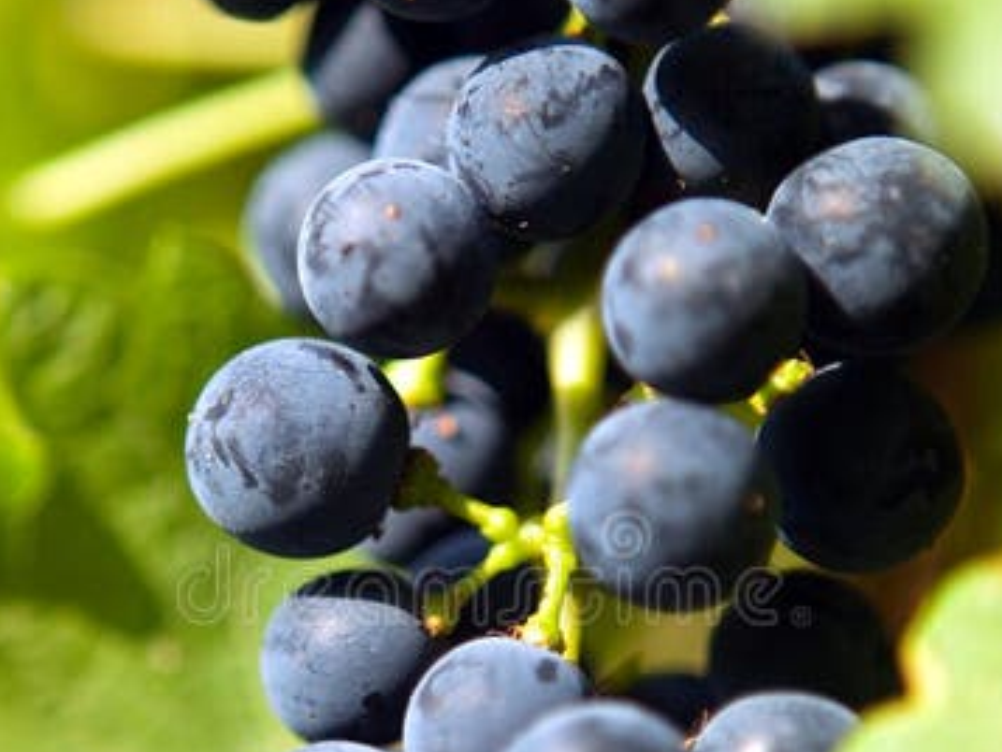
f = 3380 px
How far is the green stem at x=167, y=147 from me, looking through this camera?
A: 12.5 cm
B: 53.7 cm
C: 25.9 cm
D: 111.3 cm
C: 25.9 cm

